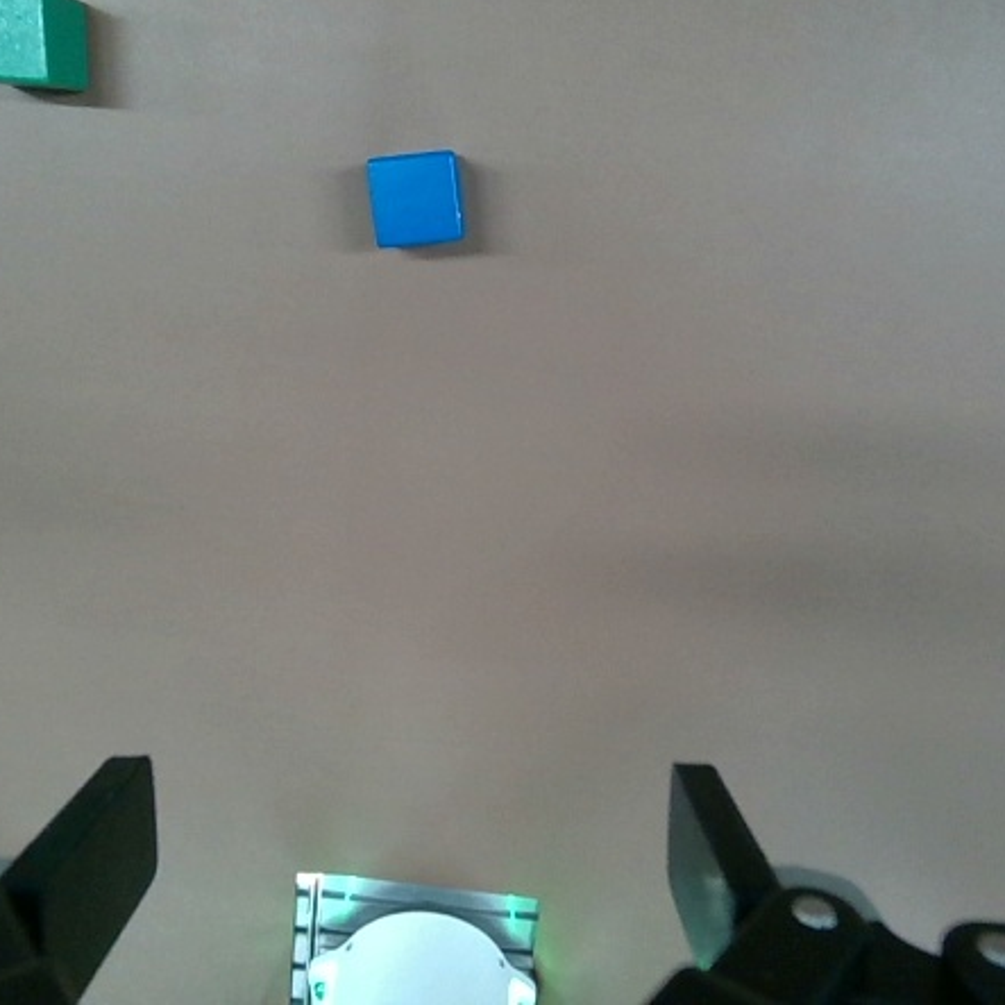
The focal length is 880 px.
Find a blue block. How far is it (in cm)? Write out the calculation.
Location: (416, 198)
Opposite edges: (411, 155), (421, 243)
Apparent size = √((421 − 411)² + (243 − 155)²) = 89 px
Actual size ≈ 4.8 cm
Depth = focal length × actual size ÷ apparent size = 880 × 4.8 ÷ 89 = 47.5 cm
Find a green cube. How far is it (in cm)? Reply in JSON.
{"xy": [23, 30], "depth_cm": 47.2}
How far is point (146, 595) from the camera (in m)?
0.630
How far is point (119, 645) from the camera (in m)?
0.644
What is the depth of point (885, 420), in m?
0.575
